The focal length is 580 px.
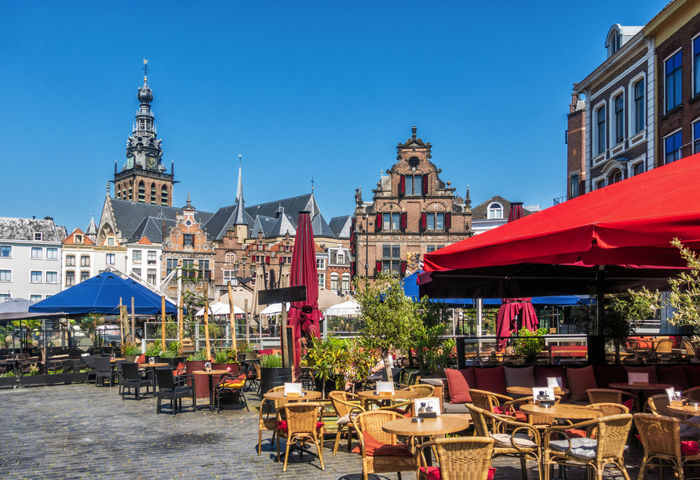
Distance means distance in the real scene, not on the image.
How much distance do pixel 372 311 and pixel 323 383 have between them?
1955mm

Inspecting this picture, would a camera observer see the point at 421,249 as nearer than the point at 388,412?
No

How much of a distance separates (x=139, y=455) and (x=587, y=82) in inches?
955

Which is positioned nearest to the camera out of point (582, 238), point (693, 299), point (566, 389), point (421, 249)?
point (693, 299)

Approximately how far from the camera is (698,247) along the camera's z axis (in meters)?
5.39

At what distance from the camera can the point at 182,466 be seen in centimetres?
626

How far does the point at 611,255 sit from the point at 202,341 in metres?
15.6

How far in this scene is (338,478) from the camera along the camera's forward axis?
228 inches

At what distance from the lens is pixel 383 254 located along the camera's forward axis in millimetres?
43750

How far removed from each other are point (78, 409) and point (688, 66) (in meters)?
19.4

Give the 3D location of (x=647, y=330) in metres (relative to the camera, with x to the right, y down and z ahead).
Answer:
(10.11, 3.08, 19.61)

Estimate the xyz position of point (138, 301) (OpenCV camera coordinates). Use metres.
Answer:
(-5.76, 1.68, 15.73)

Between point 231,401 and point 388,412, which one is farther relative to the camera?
point 231,401

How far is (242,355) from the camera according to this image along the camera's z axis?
44.7 ft

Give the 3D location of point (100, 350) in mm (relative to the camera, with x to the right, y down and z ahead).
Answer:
(-7594, 3384, 17609)

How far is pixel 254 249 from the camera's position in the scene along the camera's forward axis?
61500 millimetres

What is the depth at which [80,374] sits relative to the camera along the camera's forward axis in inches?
580

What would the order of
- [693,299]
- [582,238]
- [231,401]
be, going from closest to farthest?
1. [693,299]
2. [582,238]
3. [231,401]

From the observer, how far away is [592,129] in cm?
2533

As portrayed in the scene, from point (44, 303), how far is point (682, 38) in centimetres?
2040

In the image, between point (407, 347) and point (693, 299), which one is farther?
point (407, 347)

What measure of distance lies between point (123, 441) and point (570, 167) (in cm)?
3453

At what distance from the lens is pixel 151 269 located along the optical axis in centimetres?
6388
